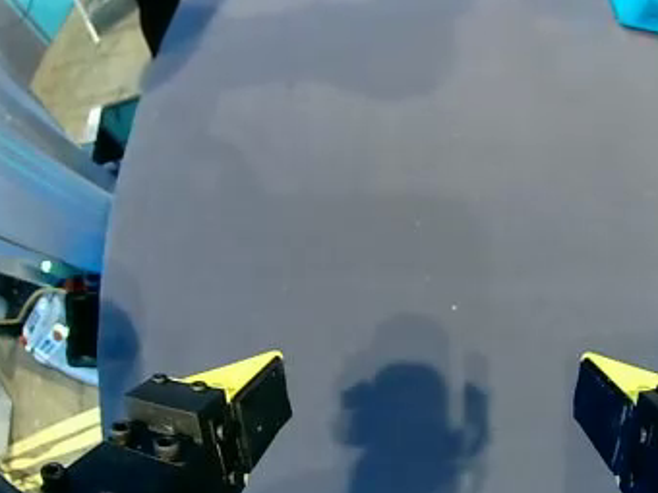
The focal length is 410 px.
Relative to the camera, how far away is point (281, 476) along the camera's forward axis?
35.0cm

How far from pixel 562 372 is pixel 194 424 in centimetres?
34.8

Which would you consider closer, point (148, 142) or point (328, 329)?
point (328, 329)

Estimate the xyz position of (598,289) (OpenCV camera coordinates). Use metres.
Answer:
(0.252, 0.046, 0.324)

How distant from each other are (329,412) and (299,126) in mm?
289

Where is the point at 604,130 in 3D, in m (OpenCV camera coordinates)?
(0.294, -0.126, 0.355)

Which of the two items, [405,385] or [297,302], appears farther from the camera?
[297,302]

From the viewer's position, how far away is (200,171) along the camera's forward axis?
0.44 meters

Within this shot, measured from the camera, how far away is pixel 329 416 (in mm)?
354

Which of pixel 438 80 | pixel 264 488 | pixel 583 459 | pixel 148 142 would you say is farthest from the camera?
pixel 148 142

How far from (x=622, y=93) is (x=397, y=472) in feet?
1.57

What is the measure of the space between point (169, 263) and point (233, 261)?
3.14 inches

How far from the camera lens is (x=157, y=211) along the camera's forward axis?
0.44 m

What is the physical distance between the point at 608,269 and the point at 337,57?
1.239ft

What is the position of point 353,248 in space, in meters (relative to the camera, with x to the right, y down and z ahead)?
(0.023, 0.002, 0.384)

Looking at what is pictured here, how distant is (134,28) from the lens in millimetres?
1636

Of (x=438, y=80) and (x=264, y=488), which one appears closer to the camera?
(x=264, y=488)

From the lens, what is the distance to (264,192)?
1.366 ft

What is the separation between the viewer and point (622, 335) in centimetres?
30.9

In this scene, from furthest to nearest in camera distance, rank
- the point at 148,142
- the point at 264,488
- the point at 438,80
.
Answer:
the point at 148,142
the point at 438,80
the point at 264,488

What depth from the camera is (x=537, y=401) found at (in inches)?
12.45

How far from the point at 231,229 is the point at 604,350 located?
1.272ft

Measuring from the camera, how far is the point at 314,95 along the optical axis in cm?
43.2
